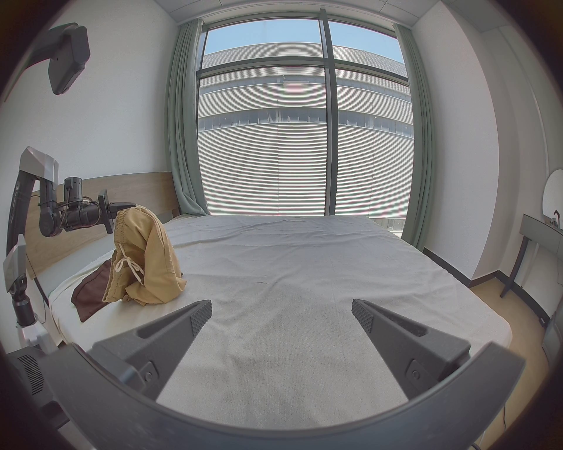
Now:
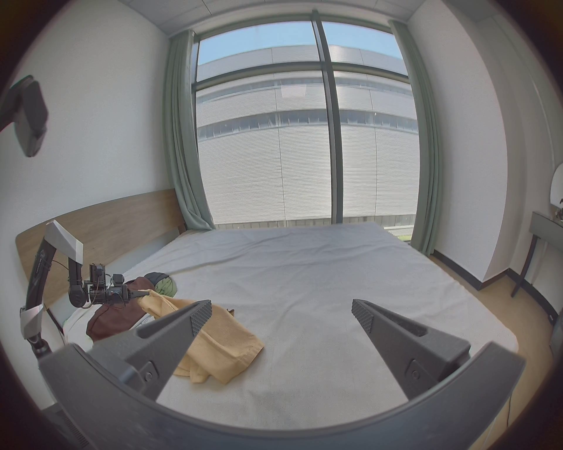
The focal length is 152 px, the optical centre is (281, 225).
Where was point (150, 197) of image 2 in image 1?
[147, 177]
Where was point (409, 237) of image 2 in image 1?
[399, 236]
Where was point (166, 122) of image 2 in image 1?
[169, 106]
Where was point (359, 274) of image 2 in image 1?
[348, 256]
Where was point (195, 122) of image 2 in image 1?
[197, 109]
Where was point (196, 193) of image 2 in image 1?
[193, 177]
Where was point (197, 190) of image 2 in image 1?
[194, 174]
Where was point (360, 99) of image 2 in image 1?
[359, 97]
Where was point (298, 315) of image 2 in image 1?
[286, 286]
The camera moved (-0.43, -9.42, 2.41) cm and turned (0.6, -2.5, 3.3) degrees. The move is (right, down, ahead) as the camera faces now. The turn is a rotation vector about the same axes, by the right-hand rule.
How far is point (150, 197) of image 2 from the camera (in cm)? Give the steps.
Match in image 1: (147, 177)
Lens distortion: too large to triangulate
Estimated depth ≈ 105.0 cm
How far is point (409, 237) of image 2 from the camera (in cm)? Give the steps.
Match in image 1: (399, 236)
Lens distortion: too large to triangulate
Estimated depth ≈ 141.2 cm
